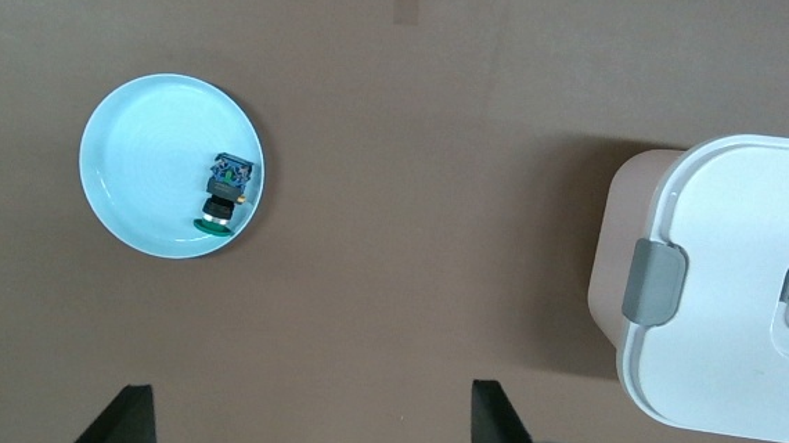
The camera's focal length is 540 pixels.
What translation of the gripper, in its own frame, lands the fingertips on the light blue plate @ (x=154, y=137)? Left by 18.7 cm / up by 8.0 cm / forward by 38.1 cm
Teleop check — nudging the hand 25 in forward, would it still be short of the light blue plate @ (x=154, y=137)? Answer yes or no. No
